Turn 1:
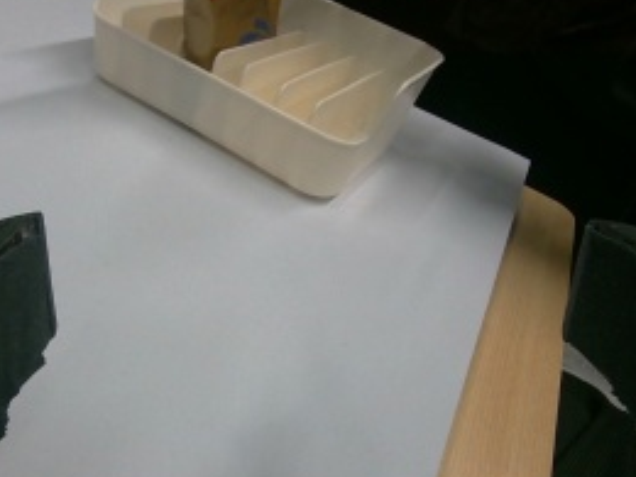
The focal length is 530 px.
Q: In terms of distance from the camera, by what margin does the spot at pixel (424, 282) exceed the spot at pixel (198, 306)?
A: 8.0 cm
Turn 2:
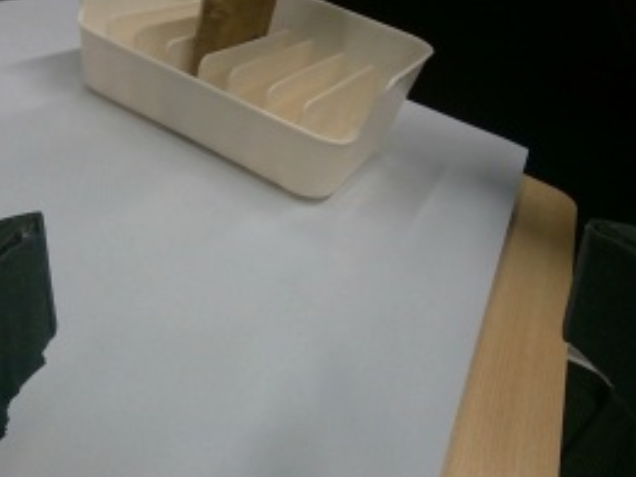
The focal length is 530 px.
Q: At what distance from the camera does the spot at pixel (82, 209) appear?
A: 28.0 cm
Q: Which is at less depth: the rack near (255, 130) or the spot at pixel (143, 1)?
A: the rack near (255, 130)
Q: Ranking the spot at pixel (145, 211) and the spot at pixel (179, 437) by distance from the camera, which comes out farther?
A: the spot at pixel (145, 211)
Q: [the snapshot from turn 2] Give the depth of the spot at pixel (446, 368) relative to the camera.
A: 27.3 cm
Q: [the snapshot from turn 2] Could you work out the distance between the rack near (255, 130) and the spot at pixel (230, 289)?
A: 11.3 cm
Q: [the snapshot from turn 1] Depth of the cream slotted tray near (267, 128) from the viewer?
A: 33.3 cm
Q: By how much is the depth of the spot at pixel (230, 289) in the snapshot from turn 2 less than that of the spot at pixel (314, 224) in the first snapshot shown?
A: 6.9 cm
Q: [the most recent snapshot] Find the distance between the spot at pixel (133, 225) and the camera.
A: 28.2 cm
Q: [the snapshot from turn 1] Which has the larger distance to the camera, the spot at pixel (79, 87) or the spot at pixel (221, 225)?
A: the spot at pixel (79, 87)
